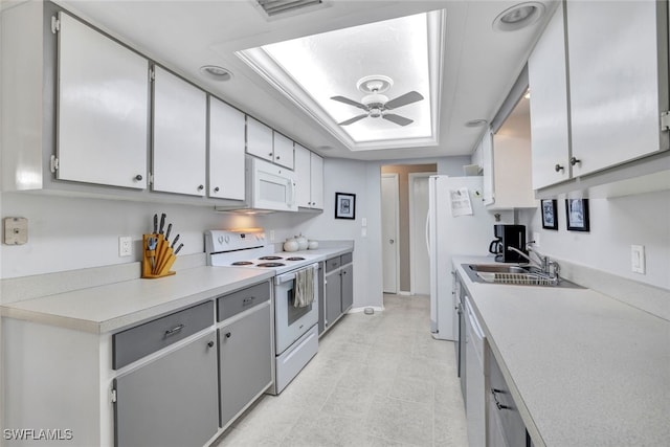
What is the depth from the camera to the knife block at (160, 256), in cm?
185.3
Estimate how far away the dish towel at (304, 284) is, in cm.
244.9
